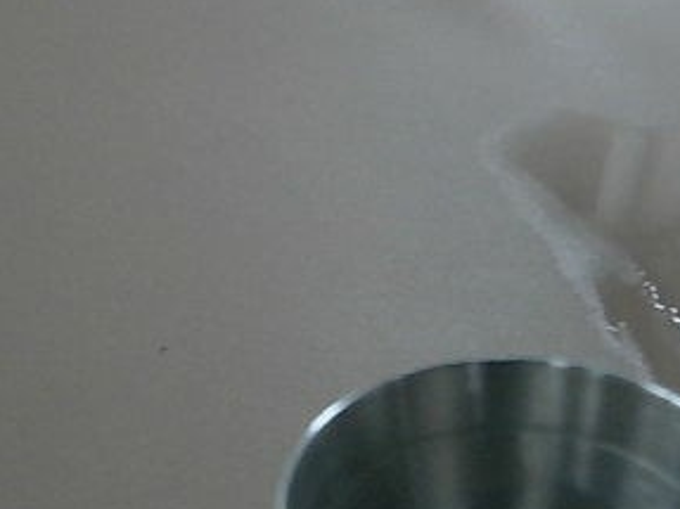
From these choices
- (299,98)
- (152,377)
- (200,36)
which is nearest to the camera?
(152,377)

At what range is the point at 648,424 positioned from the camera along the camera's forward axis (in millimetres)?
212

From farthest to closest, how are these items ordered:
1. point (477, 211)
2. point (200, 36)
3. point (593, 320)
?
point (200, 36) → point (477, 211) → point (593, 320)

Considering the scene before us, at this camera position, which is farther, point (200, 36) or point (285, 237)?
point (200, 36)

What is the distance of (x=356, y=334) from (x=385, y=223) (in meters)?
0.058

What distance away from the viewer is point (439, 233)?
36.9cm

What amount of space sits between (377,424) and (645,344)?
0.470ft

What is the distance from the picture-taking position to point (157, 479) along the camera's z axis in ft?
0.917

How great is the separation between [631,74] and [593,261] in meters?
0.143

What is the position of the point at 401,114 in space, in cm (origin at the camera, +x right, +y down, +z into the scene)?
(2.4, -5.5, 43.0)

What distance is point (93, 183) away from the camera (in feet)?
1.242

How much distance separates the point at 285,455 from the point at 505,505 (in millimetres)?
81

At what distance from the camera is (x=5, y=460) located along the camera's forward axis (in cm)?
28.1

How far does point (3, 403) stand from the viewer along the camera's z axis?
0.971ft

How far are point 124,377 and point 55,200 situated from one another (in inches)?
3.45

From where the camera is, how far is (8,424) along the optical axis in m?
0.291

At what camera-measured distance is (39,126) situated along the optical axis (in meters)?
0.403

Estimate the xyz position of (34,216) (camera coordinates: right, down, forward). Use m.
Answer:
(-0.098, -0.012, 0.361)

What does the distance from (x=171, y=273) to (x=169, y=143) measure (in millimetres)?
75

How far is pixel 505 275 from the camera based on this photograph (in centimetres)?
35.4

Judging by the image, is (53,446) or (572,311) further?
(572,311)

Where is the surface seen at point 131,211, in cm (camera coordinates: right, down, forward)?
(-6.8, -1.4, 36.7)
